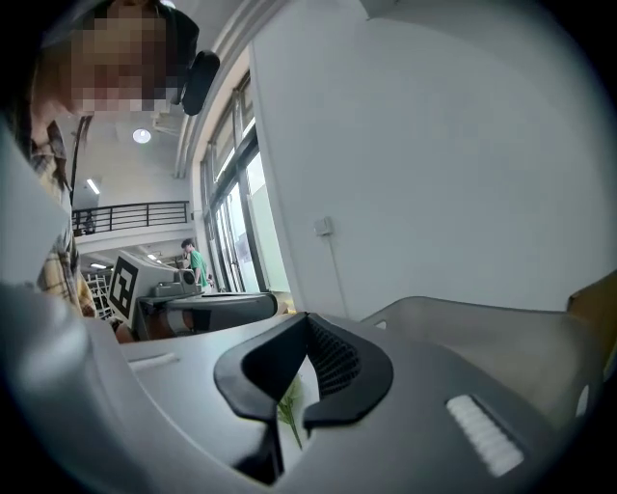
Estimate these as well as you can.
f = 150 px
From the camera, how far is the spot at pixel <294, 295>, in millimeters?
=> Approx. 915 millimeters
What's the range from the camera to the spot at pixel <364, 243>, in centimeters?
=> Approx. 60.3 centimeters
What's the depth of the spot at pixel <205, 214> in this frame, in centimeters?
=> Approx. 347.2 centimeters
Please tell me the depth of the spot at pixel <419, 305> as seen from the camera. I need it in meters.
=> Approx. 0.260 meters
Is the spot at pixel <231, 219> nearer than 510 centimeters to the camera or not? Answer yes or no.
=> Yes
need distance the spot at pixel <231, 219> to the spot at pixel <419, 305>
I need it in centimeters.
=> Approx. 264.5 centimeters
